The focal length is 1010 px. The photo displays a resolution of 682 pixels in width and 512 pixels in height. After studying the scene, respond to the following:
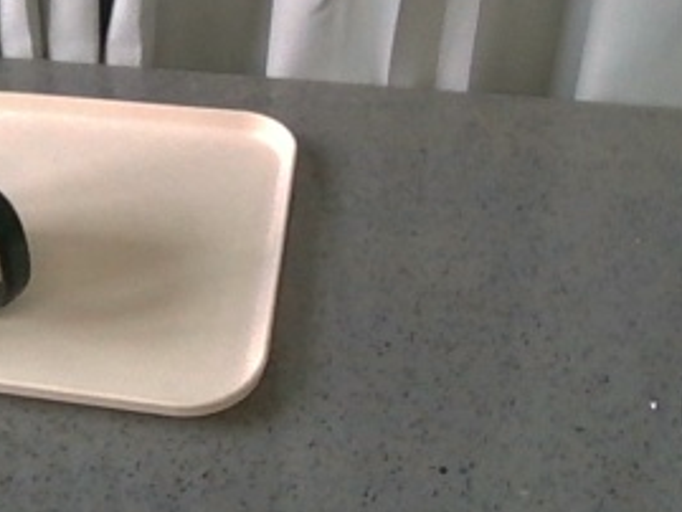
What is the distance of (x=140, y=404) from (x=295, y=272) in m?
0.115

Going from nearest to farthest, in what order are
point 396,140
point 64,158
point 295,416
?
point 295,416
point 64,158
point 396,140

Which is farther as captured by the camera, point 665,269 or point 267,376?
point 665,269

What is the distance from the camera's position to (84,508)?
14.90 inches

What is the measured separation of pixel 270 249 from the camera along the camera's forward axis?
501mm

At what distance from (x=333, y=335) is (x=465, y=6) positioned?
0.236 metres

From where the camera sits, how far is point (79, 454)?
0.396 m

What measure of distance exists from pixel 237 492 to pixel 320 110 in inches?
11.21

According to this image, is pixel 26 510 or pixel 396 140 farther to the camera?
pixel 396 140

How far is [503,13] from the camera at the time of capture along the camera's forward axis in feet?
2.009

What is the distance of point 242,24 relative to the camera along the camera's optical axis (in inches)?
25.17

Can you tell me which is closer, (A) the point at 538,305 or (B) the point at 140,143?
(A) the point at 538,305

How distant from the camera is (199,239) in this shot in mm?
505

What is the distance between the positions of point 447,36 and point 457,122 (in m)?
0.052

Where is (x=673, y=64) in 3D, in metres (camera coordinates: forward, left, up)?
(0.609, -0.190, 0.112)

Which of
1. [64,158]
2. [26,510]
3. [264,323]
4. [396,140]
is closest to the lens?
[26,510]

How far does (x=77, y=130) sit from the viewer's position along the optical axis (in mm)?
574

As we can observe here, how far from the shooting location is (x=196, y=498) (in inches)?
15.24

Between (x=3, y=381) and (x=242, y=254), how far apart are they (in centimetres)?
13.9

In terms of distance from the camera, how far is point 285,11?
1.981ft

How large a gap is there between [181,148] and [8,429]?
8.47 inches

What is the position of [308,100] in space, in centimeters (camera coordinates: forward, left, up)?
(61.9, 2.1, 9.6)

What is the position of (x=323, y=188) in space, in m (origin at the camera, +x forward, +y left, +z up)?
(0.549, 0.010, 0.036)
